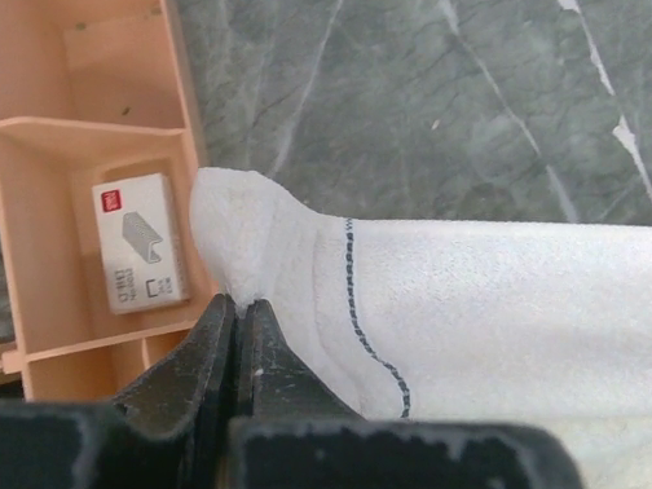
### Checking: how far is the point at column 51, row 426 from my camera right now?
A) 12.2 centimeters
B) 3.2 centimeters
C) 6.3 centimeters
B)

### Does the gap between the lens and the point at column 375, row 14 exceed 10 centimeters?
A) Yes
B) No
A)

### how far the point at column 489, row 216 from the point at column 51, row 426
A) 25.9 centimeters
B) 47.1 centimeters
A)

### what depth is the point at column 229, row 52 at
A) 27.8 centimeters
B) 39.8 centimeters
A)

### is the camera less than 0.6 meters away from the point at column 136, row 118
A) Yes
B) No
A)

